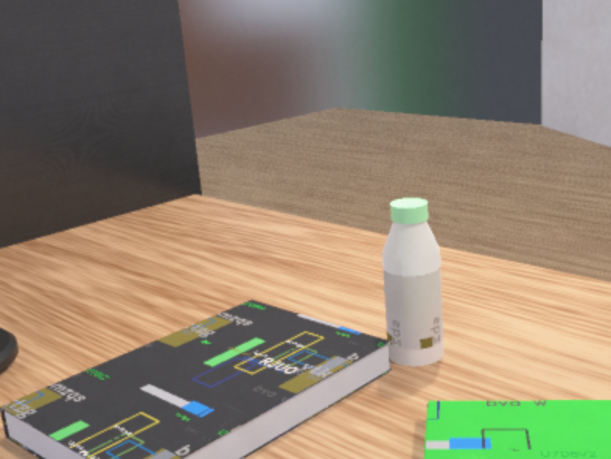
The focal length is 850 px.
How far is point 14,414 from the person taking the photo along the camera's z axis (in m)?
0.620

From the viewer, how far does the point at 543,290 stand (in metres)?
0.828

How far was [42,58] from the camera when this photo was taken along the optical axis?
112.4 cm

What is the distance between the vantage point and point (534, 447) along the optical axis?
530mm

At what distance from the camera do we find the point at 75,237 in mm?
1148

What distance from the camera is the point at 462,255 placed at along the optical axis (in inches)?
37.26

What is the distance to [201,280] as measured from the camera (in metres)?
0.940

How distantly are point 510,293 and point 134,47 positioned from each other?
668 millimetres

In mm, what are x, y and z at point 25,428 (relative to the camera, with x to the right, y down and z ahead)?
(-200, 143, 616)

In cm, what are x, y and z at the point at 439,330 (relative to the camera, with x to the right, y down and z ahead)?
(11.1, 8.4, 69.4)

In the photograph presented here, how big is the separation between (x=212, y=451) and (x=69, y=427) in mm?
107

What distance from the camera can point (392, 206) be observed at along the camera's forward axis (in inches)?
26.48
